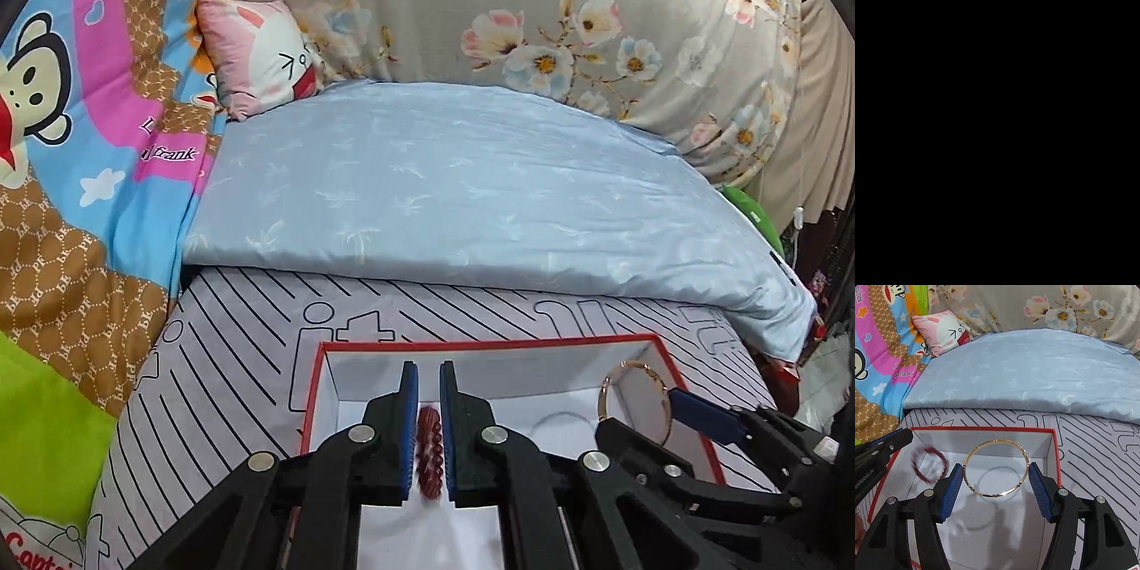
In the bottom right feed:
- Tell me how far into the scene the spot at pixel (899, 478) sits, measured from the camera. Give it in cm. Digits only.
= 16.9
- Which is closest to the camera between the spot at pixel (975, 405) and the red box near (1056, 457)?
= red box near (1056, 457)
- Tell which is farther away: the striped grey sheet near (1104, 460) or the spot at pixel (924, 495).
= striped grey sheet near (1104, 460)
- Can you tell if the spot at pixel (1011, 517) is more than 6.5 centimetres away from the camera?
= Yep.
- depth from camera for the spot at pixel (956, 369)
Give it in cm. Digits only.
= 43.0
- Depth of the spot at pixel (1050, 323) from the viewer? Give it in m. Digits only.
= 0.671
